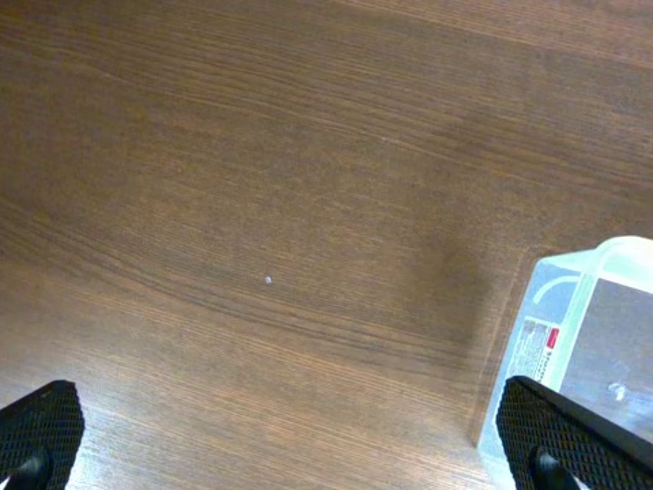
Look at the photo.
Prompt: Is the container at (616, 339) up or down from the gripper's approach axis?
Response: down

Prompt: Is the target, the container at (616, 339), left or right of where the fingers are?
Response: right

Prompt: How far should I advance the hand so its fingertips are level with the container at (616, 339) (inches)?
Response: 7.7

